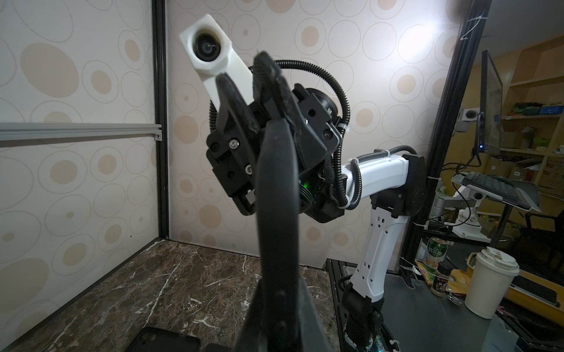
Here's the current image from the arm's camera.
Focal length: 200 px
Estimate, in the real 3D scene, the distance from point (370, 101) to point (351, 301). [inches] Close to 22.8 inches.
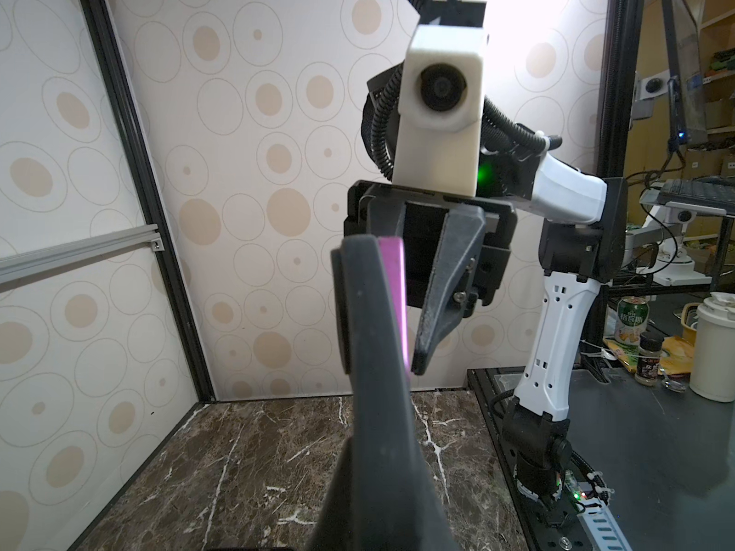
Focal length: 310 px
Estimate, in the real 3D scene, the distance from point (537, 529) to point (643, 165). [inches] Close to 31.0 inches.
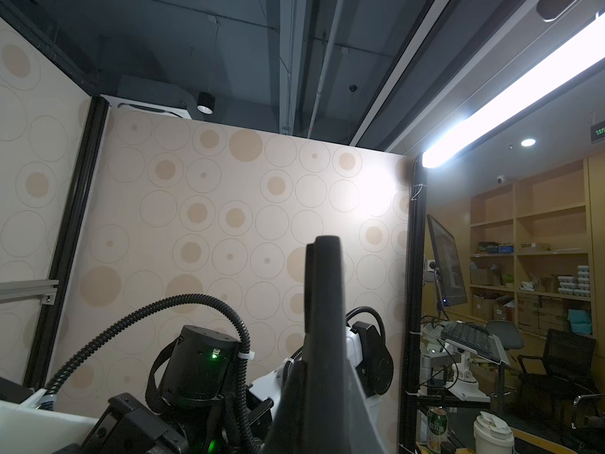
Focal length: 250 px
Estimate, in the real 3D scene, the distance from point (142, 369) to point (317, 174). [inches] Close to 28.6 inches.
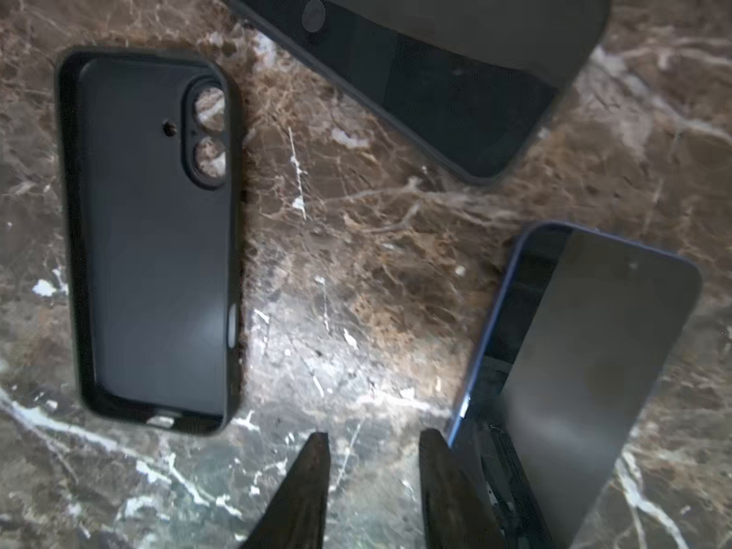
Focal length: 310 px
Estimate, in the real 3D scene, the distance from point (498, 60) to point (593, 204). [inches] Close to 2.5 inches.
